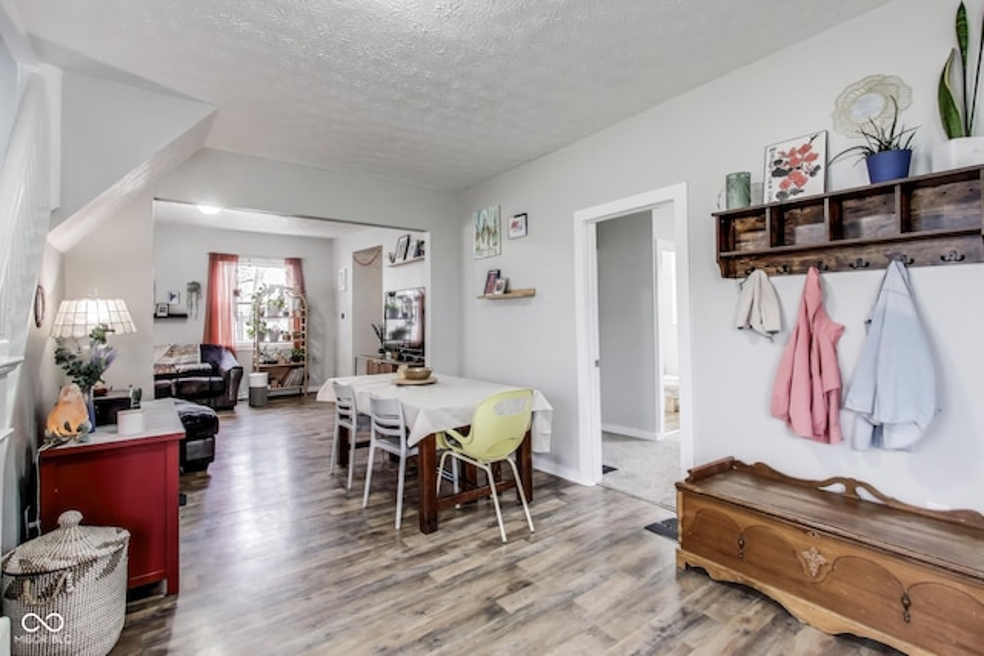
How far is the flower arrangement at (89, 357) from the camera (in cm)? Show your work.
Opposite edges: (56, 365), (114, 347)
Actual size ≈ 28.2 cm
Size in pixels = √((114 − 56)² + (365 − 347)²) = 61 px
Focal length ≈ 480 px
Distance = focal length × actual size ÷ size in pixels = 480 × 28.2 ÷ 61 = 221.9 cm
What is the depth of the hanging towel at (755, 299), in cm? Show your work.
Opposite edges: (760, 269), (760, 335)
Actual size ≈ 34.1 cm
Size in pixels = 335 − 269 = 66 px
Distance = focal length × actual size ÷ size in pixels = 480 × 34.1 ÷ 66 = 248.0 cm
